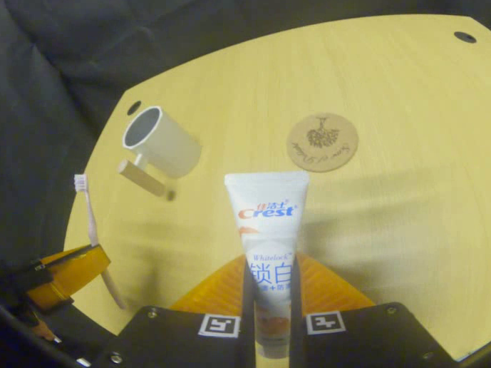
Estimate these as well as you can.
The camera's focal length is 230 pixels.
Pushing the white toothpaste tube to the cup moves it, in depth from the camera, farther
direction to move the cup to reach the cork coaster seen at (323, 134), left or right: right
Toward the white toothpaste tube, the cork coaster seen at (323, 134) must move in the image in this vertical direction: down.
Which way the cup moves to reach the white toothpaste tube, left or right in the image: right.
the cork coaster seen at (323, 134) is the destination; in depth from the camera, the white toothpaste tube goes farther
